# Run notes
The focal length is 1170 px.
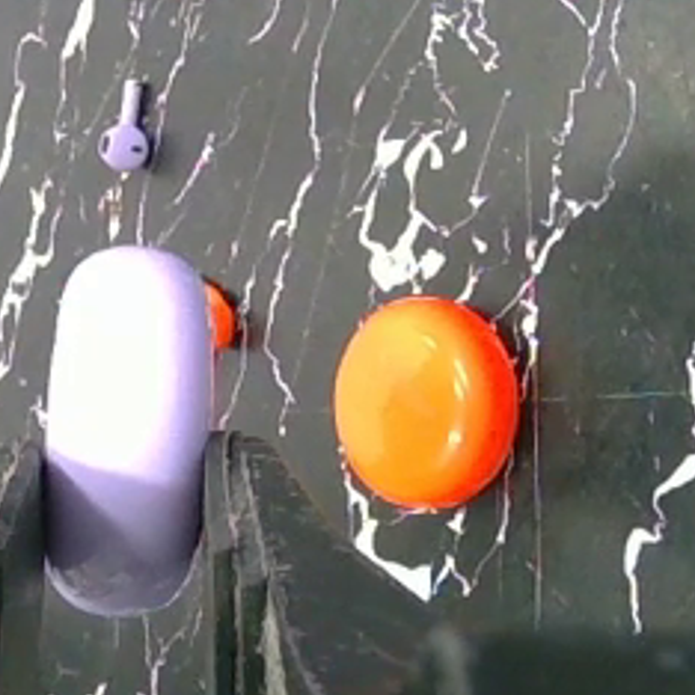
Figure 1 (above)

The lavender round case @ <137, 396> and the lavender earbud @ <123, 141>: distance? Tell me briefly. Close to 26.2 cm.
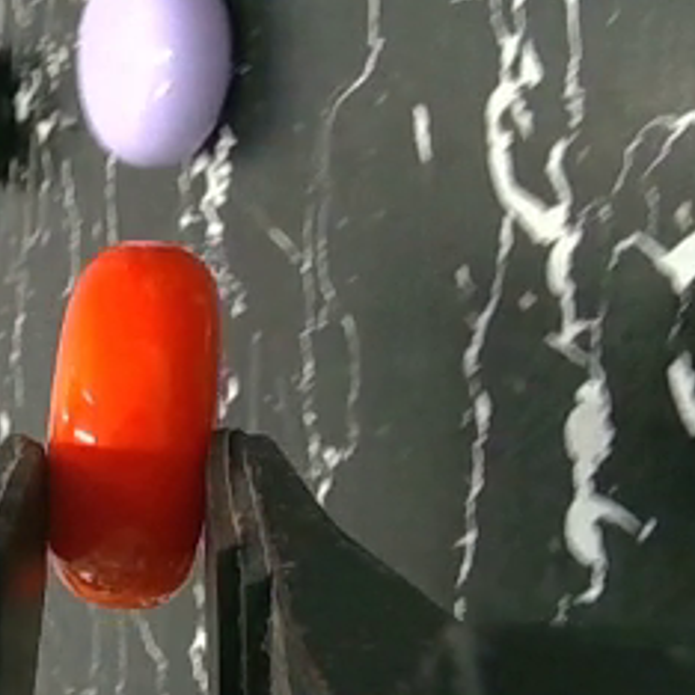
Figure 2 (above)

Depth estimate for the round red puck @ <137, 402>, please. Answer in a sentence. It's about 13.7 cm away.
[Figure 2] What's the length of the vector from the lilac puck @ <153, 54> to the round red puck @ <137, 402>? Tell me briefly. Best guess: 13.2 cm.
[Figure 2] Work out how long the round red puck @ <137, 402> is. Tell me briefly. 4.6 cm, roughly.
